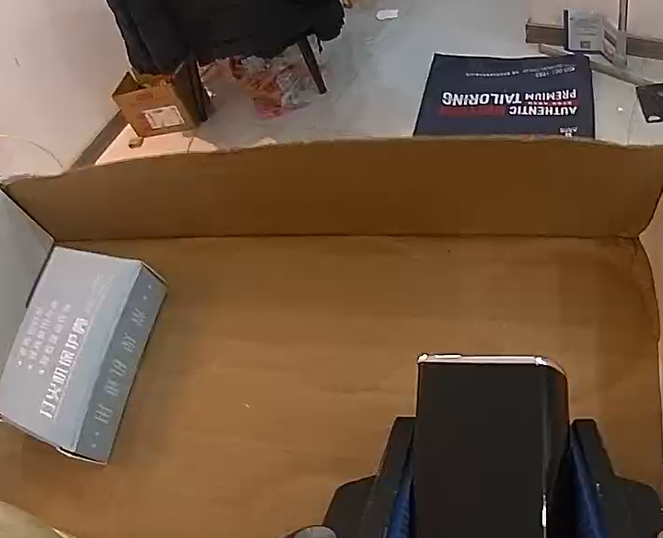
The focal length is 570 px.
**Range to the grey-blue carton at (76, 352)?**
162 millimeters.

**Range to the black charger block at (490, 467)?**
92 millimeters.

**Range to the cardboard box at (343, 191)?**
156 millimeters.

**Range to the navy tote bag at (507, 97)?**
1312 millimeters.

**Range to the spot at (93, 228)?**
204 millimeters.

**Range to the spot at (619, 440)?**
118 millimeters.

